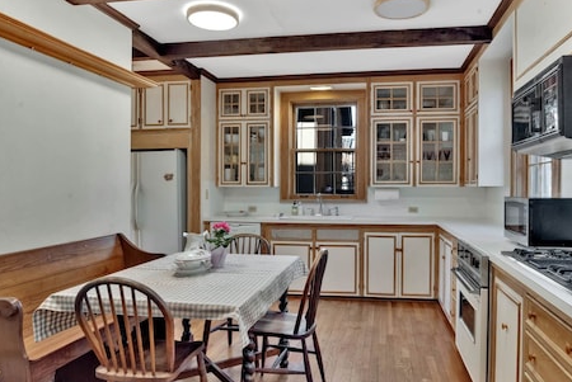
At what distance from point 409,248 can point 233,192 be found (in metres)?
2.35

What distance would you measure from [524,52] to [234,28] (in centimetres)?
219

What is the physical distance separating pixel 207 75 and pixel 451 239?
3205 mm

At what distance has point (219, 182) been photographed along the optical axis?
4.79 metres

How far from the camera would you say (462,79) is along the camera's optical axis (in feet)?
13.3

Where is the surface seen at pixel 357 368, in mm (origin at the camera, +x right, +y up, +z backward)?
(498, -1213, -2604)

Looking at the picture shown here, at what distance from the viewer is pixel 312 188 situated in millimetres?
4887

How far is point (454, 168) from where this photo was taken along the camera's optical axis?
4.11 meters

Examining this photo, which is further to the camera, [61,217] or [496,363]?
[61,217]

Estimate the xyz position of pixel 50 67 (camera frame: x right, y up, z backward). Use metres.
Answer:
(-1.53, 0.81, -2.66)

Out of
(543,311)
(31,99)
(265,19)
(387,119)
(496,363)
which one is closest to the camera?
(543,311)

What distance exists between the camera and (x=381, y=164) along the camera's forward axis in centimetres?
435

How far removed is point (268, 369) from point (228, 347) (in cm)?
81

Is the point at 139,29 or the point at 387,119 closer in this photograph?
the point at 139,29

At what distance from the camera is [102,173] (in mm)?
3135

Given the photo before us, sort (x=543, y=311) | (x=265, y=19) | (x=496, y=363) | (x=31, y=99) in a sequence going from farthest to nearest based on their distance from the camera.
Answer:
(x=265, y=19)
(x=31, y=99)
(x=496, y=363)
(x=543, y=311)

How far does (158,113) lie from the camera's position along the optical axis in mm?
4513

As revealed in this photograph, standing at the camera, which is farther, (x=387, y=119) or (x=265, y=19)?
(x=387, y=119)

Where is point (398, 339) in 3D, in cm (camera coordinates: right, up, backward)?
(92, -120, -306)

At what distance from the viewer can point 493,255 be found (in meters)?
1.94

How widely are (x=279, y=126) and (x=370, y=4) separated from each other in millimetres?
2277

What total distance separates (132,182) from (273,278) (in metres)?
2.80

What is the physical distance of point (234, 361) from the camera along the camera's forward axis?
244 centimetres
